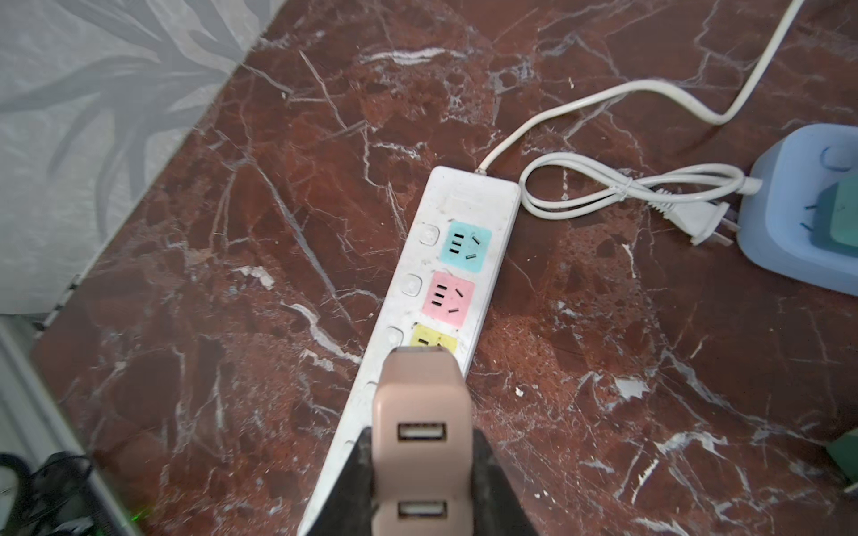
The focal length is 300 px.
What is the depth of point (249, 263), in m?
0.32
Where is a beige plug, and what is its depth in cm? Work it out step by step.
Position in the image: (421, 404)
Edges: (371, 441), (472, 441)
Apparent span = 472 - 371 = 101 px
Physical span ≈ 2.5 cm
Distance = focal length × physical span / apparent span = 300 × 2.5 / 101 = 7.4 cm
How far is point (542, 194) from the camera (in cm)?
27.1
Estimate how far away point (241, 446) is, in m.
0.28
